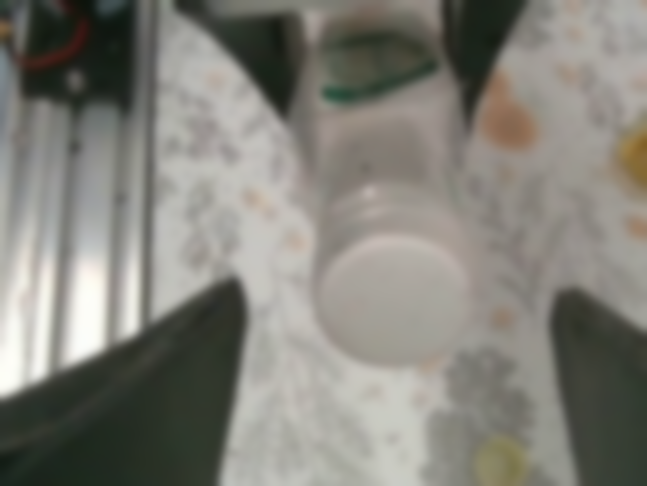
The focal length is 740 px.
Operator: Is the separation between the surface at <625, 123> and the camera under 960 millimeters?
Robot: Yes
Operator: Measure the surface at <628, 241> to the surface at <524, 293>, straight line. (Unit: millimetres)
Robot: 96
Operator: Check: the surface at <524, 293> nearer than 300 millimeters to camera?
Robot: No
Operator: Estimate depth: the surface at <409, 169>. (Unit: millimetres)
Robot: 196
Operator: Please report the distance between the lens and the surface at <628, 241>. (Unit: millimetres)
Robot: 510
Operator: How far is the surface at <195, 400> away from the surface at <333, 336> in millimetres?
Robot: 63
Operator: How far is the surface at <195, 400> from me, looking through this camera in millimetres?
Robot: 120
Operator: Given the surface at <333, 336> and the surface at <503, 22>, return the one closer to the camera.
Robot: surface at <333, 336>
